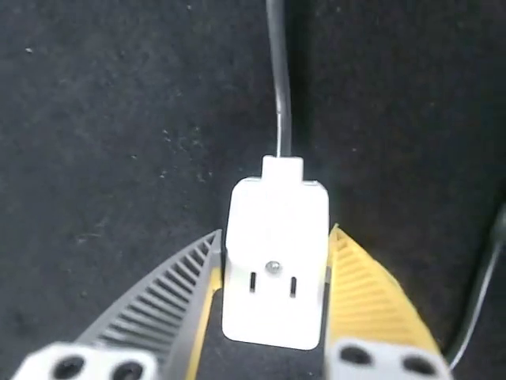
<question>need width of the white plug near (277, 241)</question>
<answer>About 0.030 meters.</answer>
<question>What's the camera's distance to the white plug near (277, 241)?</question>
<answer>About 0.106 meters.</answer>
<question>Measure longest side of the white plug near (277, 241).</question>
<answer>About 0.055 meters.</answer>
